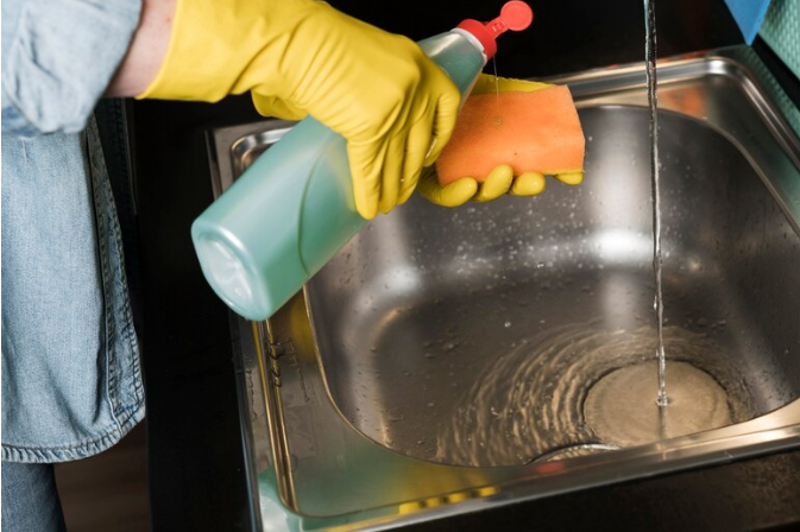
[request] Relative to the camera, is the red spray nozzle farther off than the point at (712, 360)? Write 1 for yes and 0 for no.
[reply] 0
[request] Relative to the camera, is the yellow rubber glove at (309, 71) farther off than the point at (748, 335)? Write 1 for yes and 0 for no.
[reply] 0
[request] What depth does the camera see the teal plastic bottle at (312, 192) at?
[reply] I'd say 103.6 centimeters.
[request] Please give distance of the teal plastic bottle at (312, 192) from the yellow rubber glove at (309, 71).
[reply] approx 7.9 centimeters
